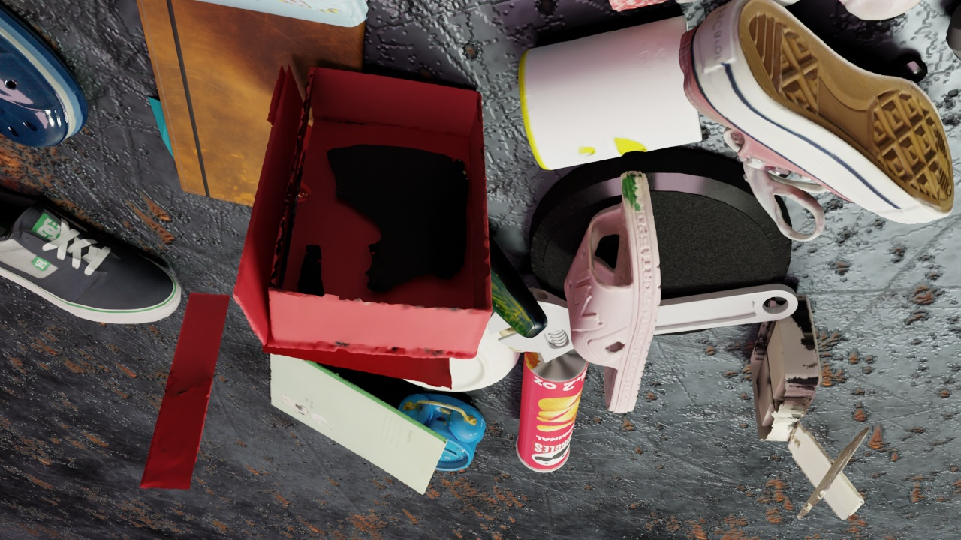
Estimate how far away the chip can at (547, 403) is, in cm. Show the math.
Opposite edges: (560, 356), (551, 472)
True size across the view: about 13.7 cm
Size in the image = sqrt((560 - 551)^2 + (472 - 356)^2) = 116 px
Focal length: about 690 px
Distance = focal length * true size / size in the image = 690 * 13.7 / 116 = 81.5 cm
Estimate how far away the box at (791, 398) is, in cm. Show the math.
Opposite edges: (762, 322), (851, 515)
True size across the view: about 19.2 cm
Size in the image = sqrt((851 - 762)^2 + (515 - 322)^2) = 213 px
Distance = focal length * true size / size in the image = 690 * 19.2 / 213 = 62.2 cm
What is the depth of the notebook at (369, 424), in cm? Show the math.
Opposite edges: (270, 368), (435, 468)
True size across the view: about 25.1 cm
Size in the image = sqrt((435 - 270)^2 + (468 - 368)^2) = 193 px
Distance = focal length * true size / size in the image = 690 * 25.1 / 193 = 89.7 cm
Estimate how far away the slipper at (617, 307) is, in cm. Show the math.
Opposite edges: (625, 172), (623, 413)
True size across the view: about 19.5 cm
Size in the image = sqrt((625 - 623)^2 + (413 - 172)^2) = 241 px
Distance = focal length * true size / size in the image = 690 * 19.5 / 241 = 55.8 cm
